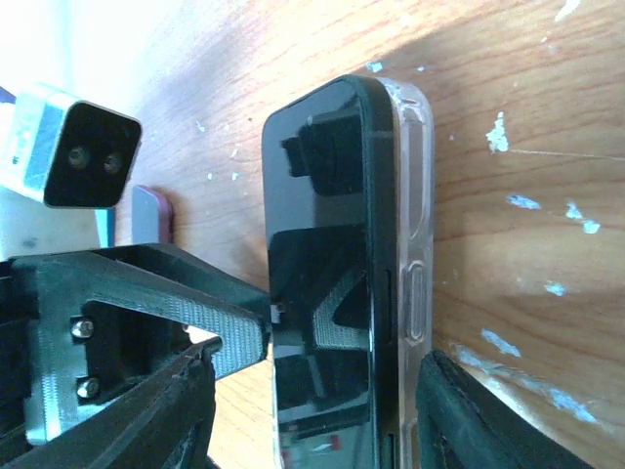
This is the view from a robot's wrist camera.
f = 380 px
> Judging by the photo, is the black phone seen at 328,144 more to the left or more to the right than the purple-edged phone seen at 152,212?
right
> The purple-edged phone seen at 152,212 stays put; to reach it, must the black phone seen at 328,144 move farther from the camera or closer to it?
farther
